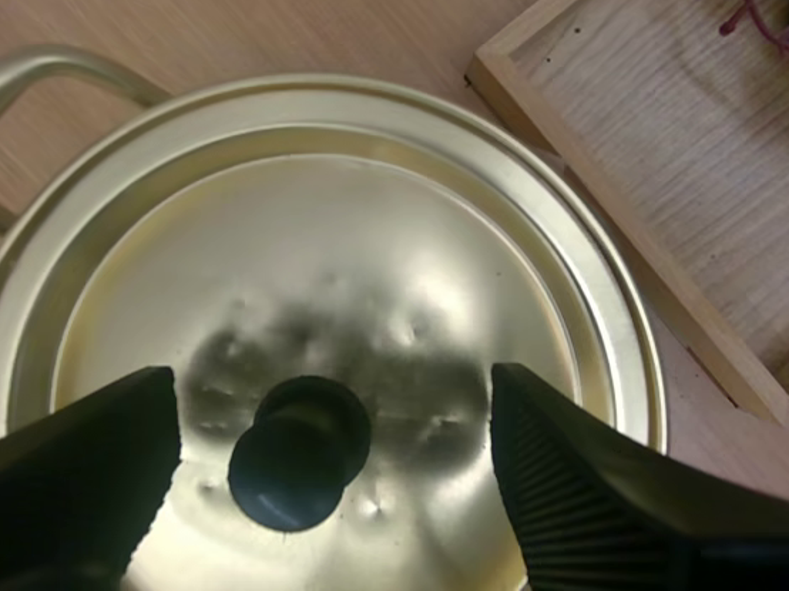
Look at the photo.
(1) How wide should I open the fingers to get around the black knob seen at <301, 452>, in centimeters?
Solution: Best guess: 2.3 centimeters.
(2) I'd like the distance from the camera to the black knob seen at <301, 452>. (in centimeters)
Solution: I'd say 10.6 centimeters.
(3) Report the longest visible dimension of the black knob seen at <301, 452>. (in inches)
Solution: Around 1.3 inches long.
